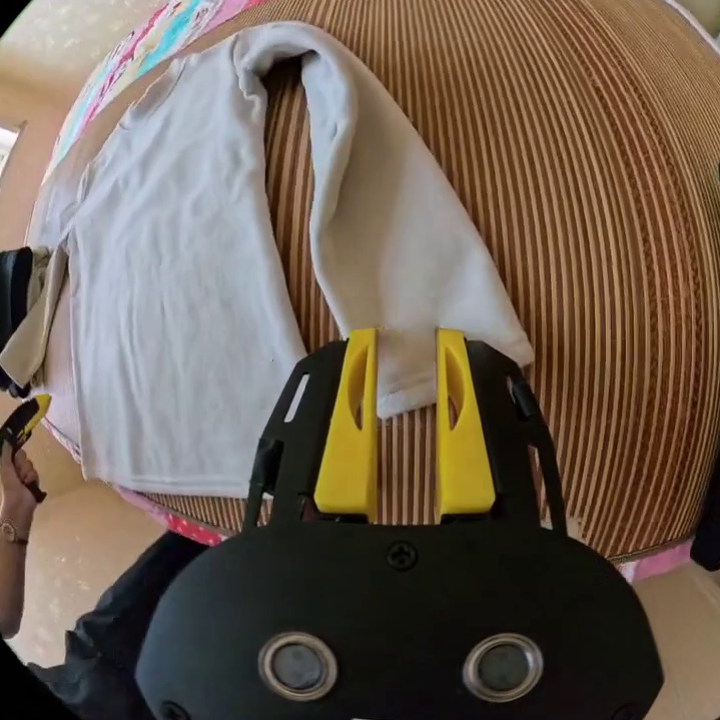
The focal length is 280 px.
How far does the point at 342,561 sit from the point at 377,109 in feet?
0.666

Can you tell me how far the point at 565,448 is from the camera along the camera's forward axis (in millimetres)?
127

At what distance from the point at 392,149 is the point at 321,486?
162mm

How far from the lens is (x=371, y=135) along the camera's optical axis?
13.0cm

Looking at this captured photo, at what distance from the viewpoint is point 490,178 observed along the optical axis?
0.125 metres

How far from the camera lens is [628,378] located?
0.359ft

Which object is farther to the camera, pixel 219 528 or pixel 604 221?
pixel 219 528

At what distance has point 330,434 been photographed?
7.9 cm

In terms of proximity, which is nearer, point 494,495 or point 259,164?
point 494,495

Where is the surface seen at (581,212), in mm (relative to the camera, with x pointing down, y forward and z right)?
(-81, 109, 120)

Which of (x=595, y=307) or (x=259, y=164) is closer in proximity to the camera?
(x=595, y=307)

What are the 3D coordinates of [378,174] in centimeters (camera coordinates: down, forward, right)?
(-10.1, 13.4, 0.7)

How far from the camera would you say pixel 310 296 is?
0.170m

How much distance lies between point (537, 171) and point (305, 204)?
145 mm

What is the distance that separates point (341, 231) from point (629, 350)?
0.174m

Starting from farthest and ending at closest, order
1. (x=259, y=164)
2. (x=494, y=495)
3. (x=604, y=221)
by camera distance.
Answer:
(x=259, y=164) → (x=604, y=221) → (x=494, y=495)

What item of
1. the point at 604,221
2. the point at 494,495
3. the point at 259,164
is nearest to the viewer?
the point at 494,495

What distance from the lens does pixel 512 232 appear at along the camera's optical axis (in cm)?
12.5

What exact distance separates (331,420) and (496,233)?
0.411ft

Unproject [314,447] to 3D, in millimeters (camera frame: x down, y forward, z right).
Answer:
(24, 76, -13)

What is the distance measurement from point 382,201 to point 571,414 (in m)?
0.156

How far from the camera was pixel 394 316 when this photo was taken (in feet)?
0.461

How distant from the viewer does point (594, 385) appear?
0.386ft
